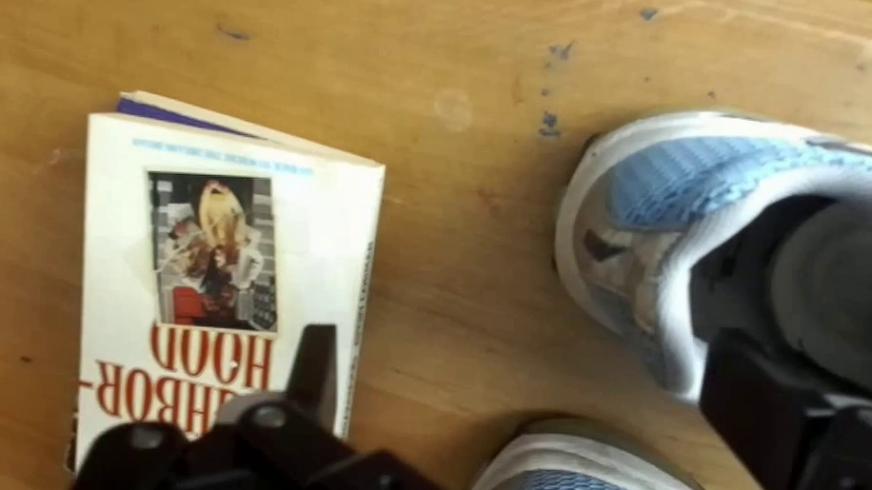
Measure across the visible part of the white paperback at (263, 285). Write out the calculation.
Actual size ≈ 10.8 cm
Opposite edges: (83, 277), (367, 290)
Apparent size = √((367 - 83)² + (290 - 277)²) = 284 px
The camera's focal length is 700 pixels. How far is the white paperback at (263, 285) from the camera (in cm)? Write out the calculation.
Depth = focal length × actual size / apparent size = 700 × 10.8 / 284 = 26.6 cm
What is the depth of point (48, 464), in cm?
35.0
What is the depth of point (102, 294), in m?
0.264
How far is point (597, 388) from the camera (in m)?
0.282
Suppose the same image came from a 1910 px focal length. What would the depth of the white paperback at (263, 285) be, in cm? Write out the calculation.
Depth = focal length × actual size / apparent size = 1910 × 10.8 / 284 = 72.6 cm
